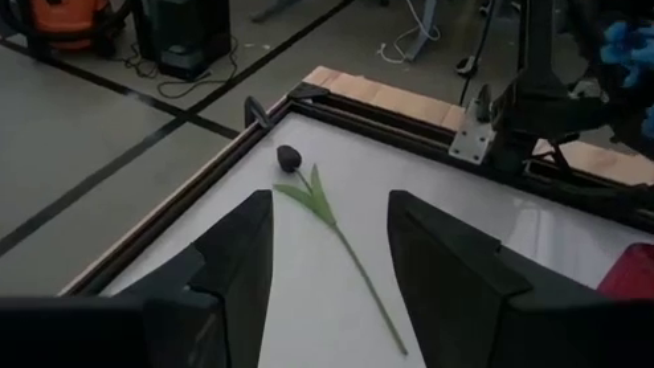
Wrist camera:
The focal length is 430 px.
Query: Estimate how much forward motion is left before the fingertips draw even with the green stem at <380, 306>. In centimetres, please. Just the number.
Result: 29.4
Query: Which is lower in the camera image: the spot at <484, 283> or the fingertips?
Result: the spot at <484, 283>
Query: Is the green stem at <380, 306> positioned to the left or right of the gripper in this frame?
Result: right
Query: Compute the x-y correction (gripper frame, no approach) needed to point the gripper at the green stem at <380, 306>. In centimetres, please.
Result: 8.6 to the right / 28.9 down
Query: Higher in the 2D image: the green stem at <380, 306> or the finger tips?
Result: the finger tips
